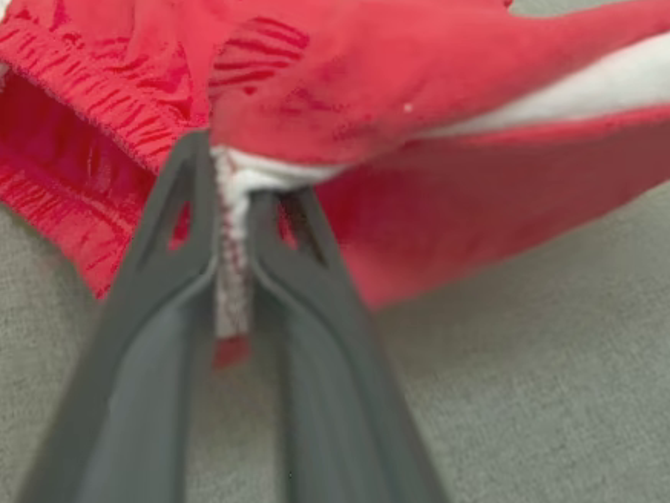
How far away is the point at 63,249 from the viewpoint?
0.664 feet

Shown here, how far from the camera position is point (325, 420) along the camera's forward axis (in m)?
0.069

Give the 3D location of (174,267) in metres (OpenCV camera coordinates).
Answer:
(-0.017, 0.002, 0.078)

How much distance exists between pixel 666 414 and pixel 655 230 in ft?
0.277

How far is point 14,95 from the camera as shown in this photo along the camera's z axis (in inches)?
8.40

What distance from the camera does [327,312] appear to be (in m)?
0.077

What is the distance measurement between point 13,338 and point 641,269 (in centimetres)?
24.8

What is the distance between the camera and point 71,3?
8.95 inches

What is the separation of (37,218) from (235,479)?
89mm

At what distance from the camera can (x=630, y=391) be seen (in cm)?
29.7

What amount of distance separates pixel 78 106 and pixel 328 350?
0.437 feet

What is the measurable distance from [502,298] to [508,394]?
3.6cm

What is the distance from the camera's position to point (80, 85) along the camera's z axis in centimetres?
18.6

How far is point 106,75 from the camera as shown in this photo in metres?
0.190

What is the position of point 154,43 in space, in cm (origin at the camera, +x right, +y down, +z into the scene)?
(-5.4, -6.2, 21.4)

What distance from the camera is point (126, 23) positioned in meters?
0.225

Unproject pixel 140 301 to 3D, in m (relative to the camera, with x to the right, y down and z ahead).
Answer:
(-0.019, 0.005, 0.074)
